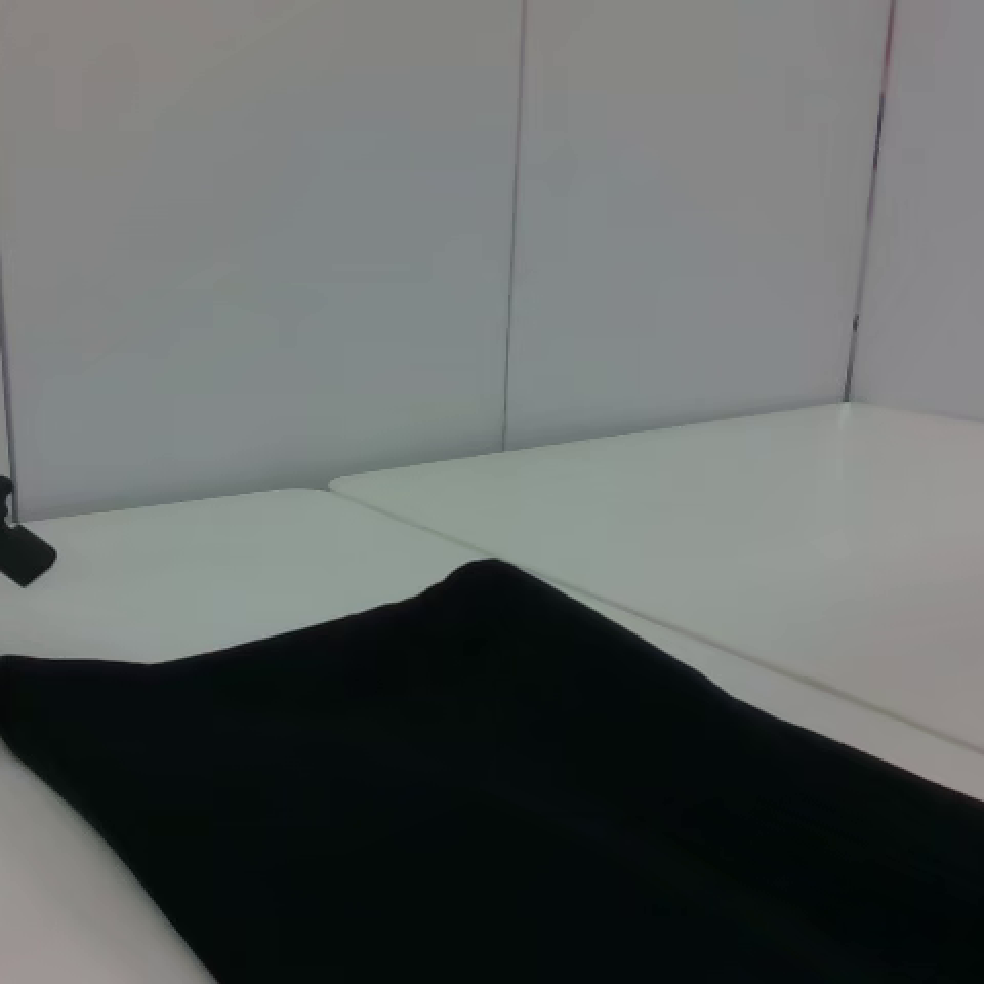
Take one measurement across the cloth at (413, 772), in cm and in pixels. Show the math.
Real span ≈ 30.3 cm
Edge pixels: (35, 772), (903, 772)
Apparent span = 903 − 35 = 868 px
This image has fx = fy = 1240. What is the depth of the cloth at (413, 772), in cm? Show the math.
Distance from the camera = focal length × real span / apparent span = 1240 × 30.3 / 868 = 43.3 cm
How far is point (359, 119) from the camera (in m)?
0.855
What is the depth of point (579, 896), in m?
0.363
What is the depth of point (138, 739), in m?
0.454
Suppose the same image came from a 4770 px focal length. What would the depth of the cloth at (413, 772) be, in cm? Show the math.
Distance from the camera = focal length × real span / apparent span = 4770 × 30.3 / 868 = 166.5 cm
